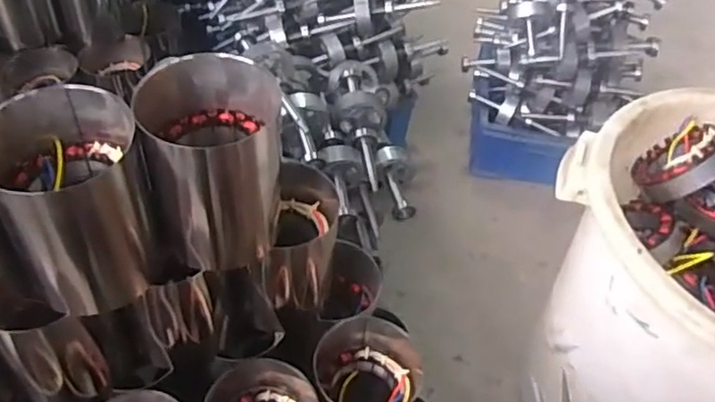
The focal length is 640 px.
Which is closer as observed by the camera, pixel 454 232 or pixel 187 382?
pixel 187 382

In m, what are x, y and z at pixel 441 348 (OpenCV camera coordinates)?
(0.139, 0.245, 1.084)

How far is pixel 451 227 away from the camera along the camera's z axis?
1253mm

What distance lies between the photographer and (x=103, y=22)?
3.480 ft

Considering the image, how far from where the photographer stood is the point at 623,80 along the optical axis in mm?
1321

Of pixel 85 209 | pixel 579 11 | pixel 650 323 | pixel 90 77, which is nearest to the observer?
pixel 85 209

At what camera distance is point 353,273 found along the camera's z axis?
0.849 m

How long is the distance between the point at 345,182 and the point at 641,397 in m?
0.435

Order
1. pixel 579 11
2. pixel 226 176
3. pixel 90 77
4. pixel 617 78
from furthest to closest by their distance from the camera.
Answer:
pixel 617 78
pixel 579 11
pixel 90 77
pixel 226 176

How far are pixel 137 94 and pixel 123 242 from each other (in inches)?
5.04

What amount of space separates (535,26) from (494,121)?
0.637 feet

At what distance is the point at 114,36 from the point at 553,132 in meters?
0.834

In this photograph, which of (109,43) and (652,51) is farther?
(652,51)

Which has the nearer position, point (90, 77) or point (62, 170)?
point (62, 170)

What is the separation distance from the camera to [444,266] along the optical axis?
1.199m

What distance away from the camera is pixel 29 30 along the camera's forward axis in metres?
1.047

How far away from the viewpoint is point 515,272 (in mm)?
1195

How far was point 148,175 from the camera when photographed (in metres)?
0.534

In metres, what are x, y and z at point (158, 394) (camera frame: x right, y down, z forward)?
(-0.208, 0.202, 0.661)

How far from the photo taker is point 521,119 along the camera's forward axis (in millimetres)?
1268

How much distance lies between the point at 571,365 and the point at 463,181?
560 millimetres

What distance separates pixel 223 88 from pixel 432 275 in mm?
691

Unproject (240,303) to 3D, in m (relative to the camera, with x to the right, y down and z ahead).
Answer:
(-0.135, 0.118, 0.734)
